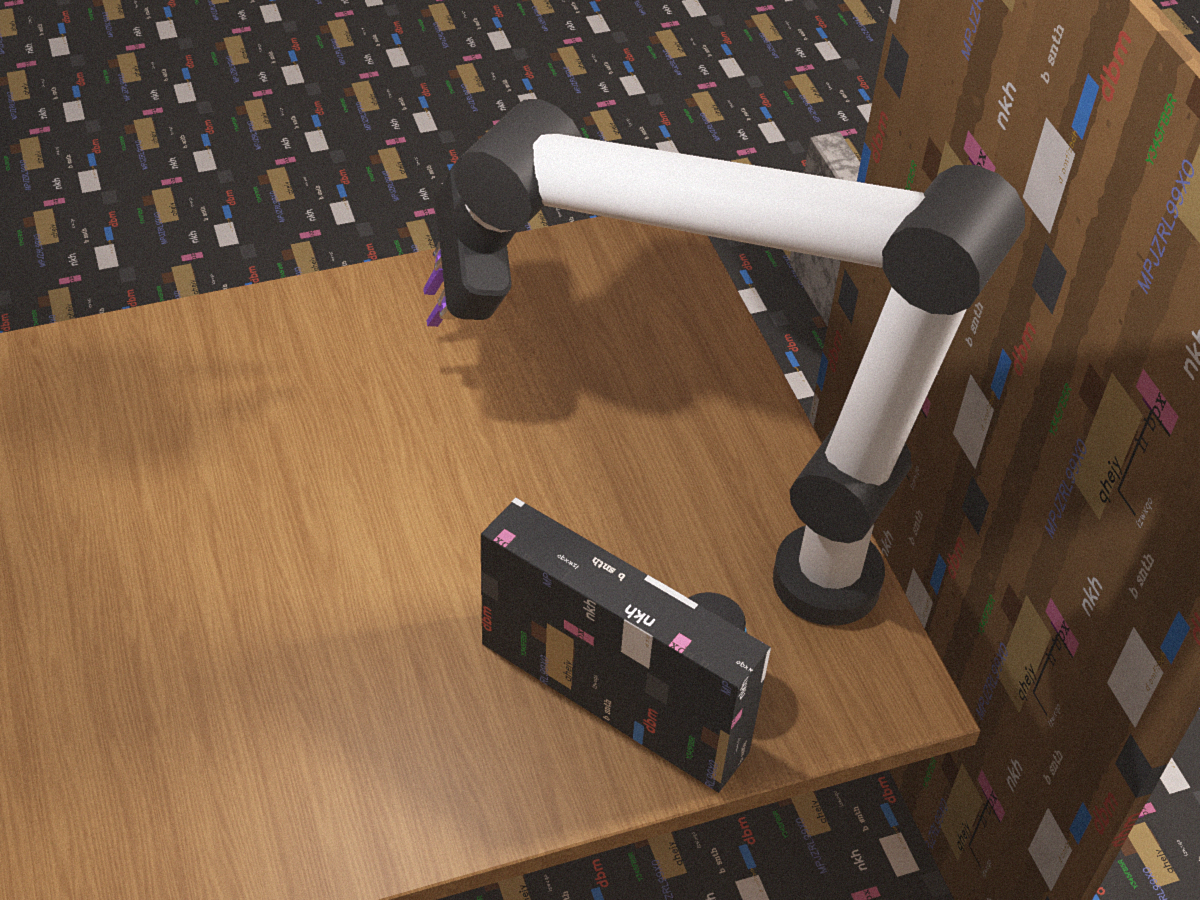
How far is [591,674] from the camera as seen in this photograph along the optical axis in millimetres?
1635

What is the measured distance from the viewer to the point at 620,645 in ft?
5.15

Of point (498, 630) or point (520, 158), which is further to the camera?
point (498, 630)

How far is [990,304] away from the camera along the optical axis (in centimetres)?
199.8

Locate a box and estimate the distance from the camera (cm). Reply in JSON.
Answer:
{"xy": [620, 643], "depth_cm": 156.7}

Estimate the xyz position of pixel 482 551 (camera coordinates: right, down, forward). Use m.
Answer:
(-0.109, 0.094, 1.613)

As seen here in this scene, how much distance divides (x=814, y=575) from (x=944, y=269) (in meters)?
0.46

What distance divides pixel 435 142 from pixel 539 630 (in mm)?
2087

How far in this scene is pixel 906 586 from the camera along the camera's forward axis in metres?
2.41

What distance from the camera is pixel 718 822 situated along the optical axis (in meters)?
2.56

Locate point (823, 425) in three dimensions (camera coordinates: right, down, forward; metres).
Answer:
(0.331, -0.036, 2.578)

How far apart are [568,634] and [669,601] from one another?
11.5cm

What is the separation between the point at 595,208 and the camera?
154.8 centimetres

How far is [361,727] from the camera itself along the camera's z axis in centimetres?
166.2

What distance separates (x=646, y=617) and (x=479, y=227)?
40.8 centimetres

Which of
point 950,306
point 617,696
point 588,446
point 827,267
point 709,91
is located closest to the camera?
point 950,306

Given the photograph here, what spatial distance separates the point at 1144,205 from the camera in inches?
65.34

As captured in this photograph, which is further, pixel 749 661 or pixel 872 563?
pixel 872 563
